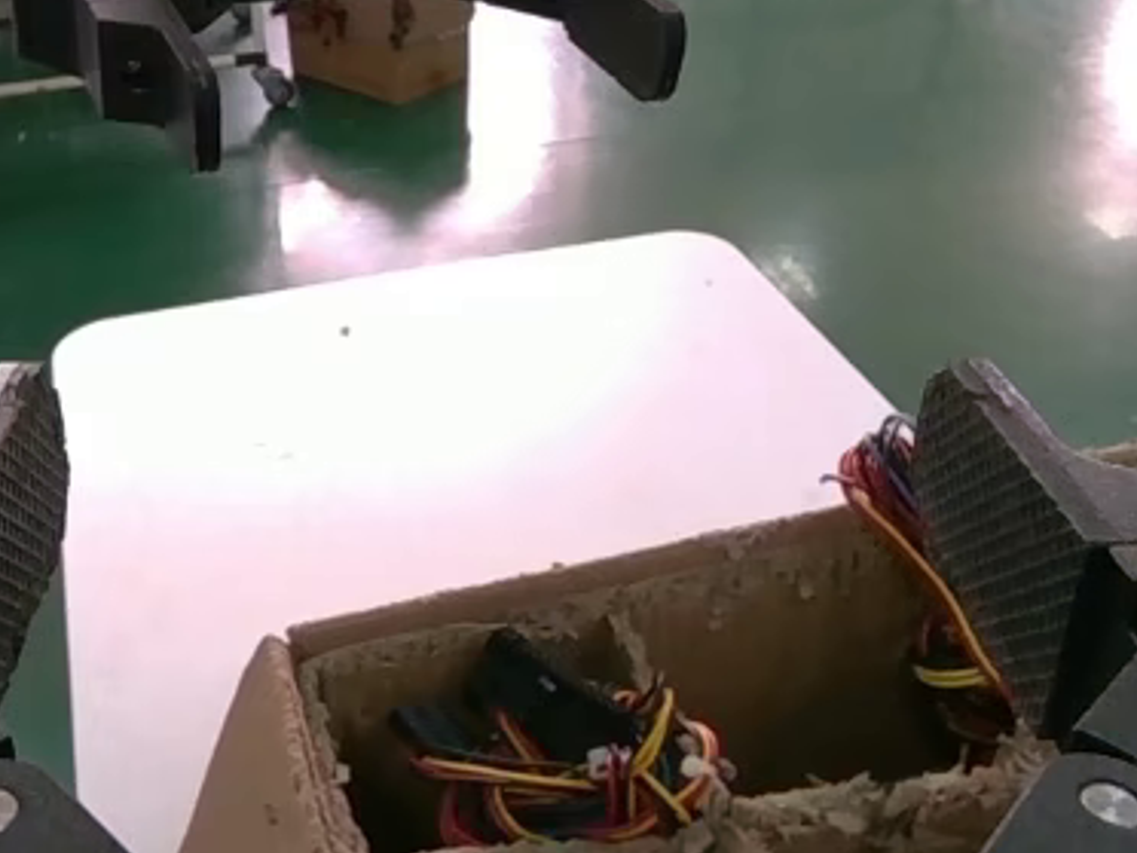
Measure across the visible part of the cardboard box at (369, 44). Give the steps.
True size: about 45.8 cm
Edge pixels: (288, 44), (469, 44)
Size in pixels = 469 - 288 = 181 px
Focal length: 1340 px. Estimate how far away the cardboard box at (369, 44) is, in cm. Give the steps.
Depth = focal length * true size / size in pixels = 1340 * 45.8 / 181 = 339.1 cm
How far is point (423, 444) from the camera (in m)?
0.94
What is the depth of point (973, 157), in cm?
286.5
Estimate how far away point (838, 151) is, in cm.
290.9
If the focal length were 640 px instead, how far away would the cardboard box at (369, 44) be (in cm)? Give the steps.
Depth = focal length * true size / size in pixels = 640 * 45.8 / 181 = 161.9 cm
